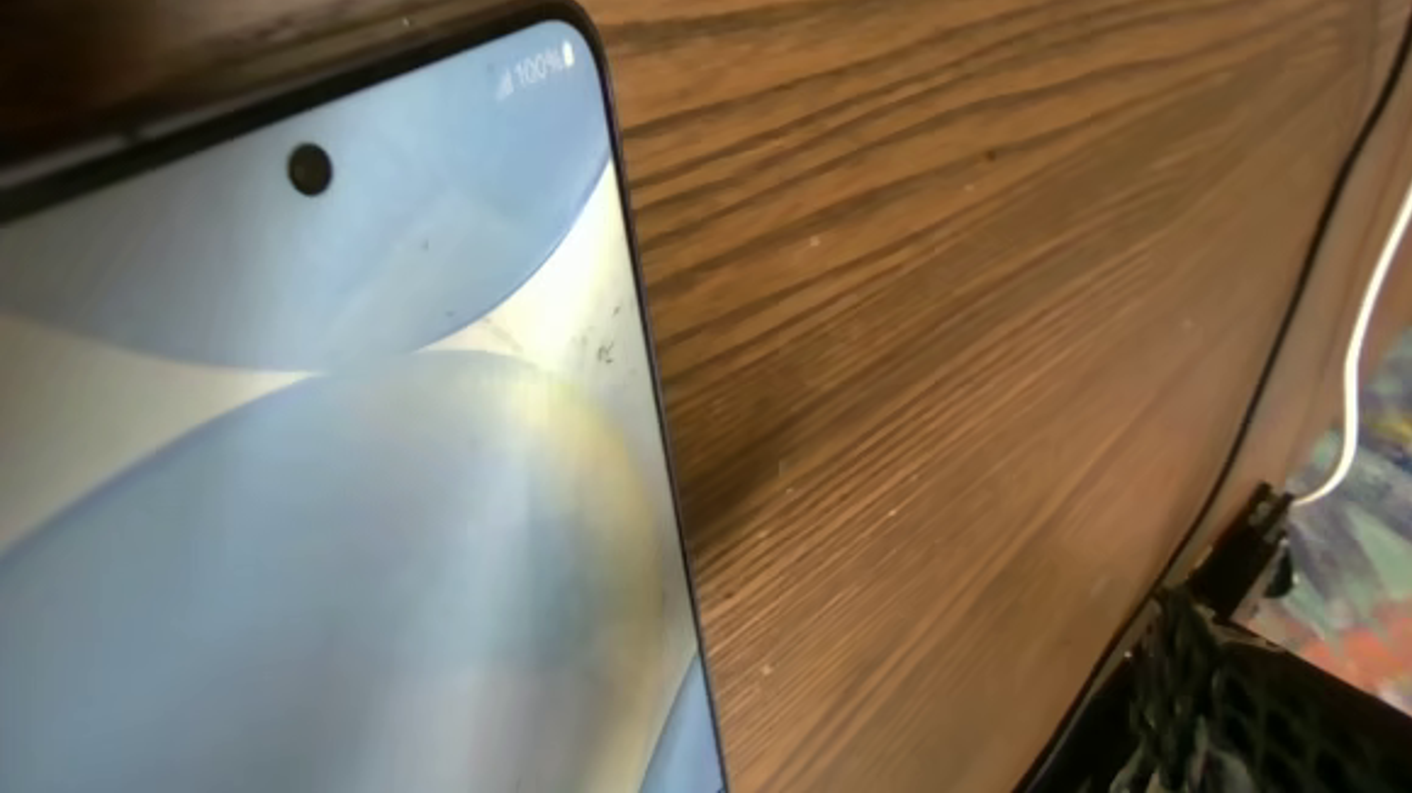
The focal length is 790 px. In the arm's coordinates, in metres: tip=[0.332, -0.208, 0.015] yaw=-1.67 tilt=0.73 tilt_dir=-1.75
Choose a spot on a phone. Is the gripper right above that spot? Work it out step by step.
Phone: pixel (349, 587)
Where the gripper would land: (638, 512)
Error right in the image ≈ -0.037 m
Error up in the image ≈ 0.012 m (measured parallel to the ground, though from here the point appears below the landing spot)
Image right, in the arm's axes = (cos(yaw), sin(yaw)) = (cos(-1.67), sin(-1.67)) = (-0.099, -0.995)
Image up, in the arm's axes = (-sin(yaw), cos(yaw)) = (0.995, -0.099)
Move = error right * image right + error up * image up = -0.037 * (-0.099, -0.995) + 0.012 * (0.995, -0.099) = (0.016, 0.036) m
New position = tip + move = (0.332, -0.208) + (0.016, 0.036) = (0.348, -0.172) m
Distance to move = sqrt(0.016^2 + 0.036^2) = 0.039 m
Lined up (within 0.02 m)? 0.039 >= 0.02, so no
